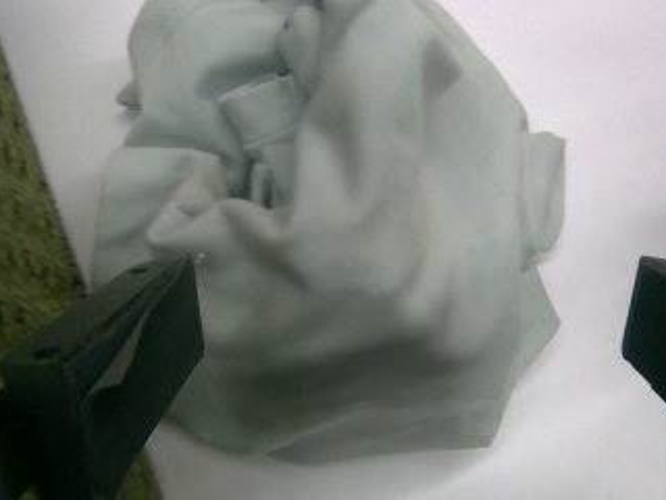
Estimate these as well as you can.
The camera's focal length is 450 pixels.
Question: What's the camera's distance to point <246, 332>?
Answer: ~4.5 inches

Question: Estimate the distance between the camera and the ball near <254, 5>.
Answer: I can't spot any ball.

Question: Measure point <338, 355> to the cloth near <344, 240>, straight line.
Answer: ~1.3 inches

